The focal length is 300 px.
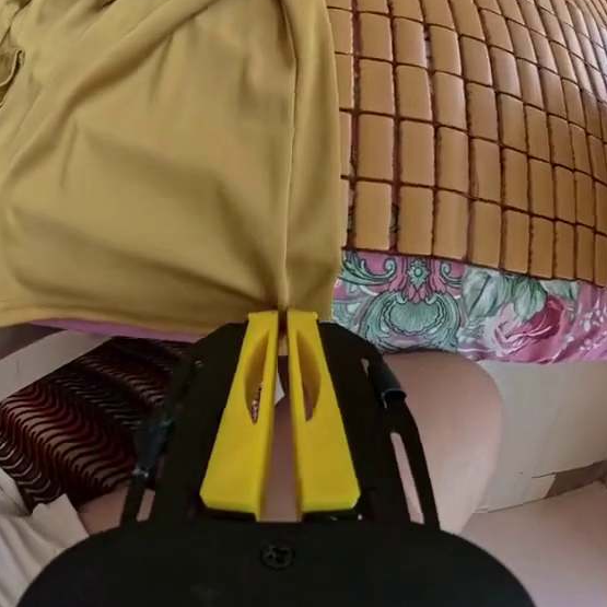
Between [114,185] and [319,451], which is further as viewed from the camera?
[114,185]

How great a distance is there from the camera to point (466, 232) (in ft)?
0.511

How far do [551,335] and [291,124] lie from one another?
0.213 meters

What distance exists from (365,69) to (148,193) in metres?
0.135

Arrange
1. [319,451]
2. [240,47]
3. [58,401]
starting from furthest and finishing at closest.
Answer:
[58,401] → [240,47] → [319,451]

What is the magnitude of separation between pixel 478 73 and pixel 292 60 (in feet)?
0.372

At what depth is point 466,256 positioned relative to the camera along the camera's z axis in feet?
0.517

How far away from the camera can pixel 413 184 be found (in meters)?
0.150

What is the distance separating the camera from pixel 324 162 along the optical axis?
0.138 meters

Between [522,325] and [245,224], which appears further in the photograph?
[522,325]

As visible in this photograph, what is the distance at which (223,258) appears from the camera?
0.456ft

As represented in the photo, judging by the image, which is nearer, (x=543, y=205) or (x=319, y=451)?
(x=319, y=451)

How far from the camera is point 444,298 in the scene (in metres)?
0.164

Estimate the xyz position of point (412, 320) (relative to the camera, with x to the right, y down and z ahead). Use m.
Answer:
(0.063, 0.010, 0.171)

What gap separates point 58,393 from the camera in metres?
0.261

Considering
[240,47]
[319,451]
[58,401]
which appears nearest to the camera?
[319,451]

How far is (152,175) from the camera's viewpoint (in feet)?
0.438

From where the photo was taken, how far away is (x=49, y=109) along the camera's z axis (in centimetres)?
11.8

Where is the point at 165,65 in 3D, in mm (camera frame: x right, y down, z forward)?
(-72, -131, 127)

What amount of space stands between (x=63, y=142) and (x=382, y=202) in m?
0.181

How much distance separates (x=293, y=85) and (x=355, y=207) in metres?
0.070

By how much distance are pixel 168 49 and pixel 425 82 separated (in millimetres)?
145

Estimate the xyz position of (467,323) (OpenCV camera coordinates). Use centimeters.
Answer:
(9.9, 1.1, 17.1)
